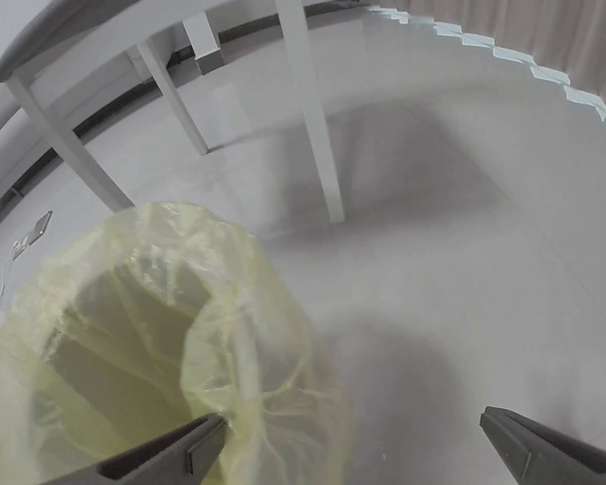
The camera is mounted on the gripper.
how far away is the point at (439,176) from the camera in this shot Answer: roughly 48.1cm
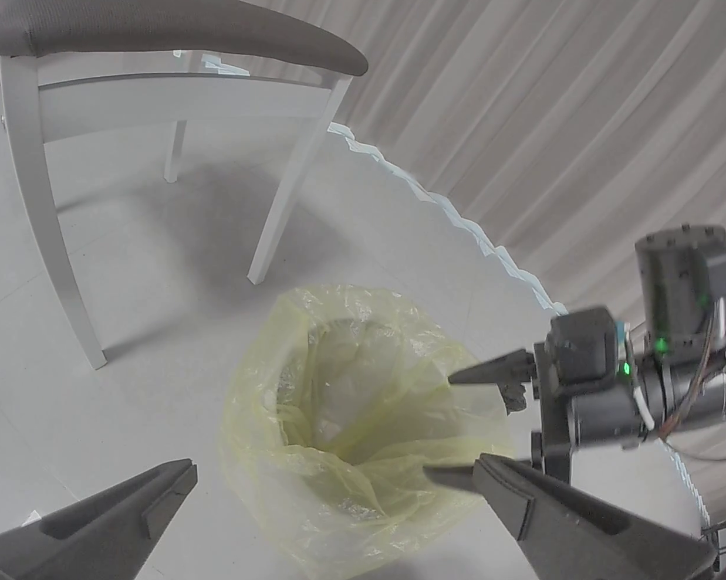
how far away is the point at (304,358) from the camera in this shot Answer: roughly 28.4cm
